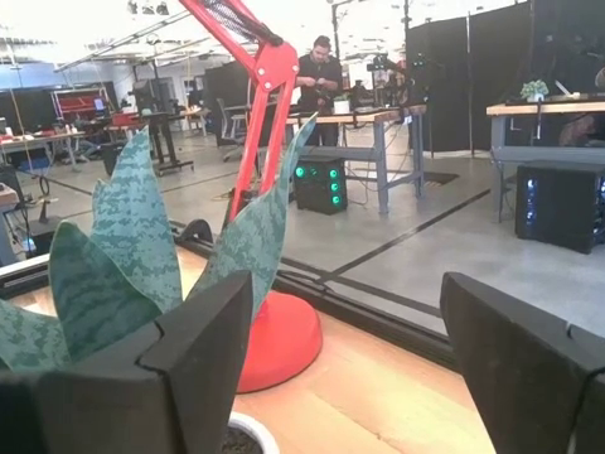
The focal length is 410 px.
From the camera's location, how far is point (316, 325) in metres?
0.42

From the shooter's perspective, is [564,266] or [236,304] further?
[564,266]

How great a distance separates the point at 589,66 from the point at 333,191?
209.4 cm

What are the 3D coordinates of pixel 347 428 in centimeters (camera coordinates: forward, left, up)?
(31.2, -3.5, -15.5)

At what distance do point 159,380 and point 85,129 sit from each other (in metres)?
5.16

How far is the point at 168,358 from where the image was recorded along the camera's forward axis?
0.06 meters

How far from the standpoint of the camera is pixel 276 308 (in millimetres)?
451

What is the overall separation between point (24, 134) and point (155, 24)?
1.80 meters

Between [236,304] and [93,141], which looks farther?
[93,141]

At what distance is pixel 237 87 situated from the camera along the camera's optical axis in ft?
15.48

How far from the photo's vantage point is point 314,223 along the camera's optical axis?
3425mm

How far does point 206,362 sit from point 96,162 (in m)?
5.42

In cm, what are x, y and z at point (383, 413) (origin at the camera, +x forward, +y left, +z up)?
(32.3, -6.5, -14.8)

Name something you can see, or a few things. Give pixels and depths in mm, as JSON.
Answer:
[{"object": "plant", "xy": [151, 278], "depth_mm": 195}]

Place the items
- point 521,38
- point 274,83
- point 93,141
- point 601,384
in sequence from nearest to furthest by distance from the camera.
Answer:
1. point 601,384
2. point 274,83
3. point 521,38
4. point 93,141

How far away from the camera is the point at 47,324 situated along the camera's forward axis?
0.18m

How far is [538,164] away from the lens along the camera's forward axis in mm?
2514

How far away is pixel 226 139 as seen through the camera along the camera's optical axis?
4.78m
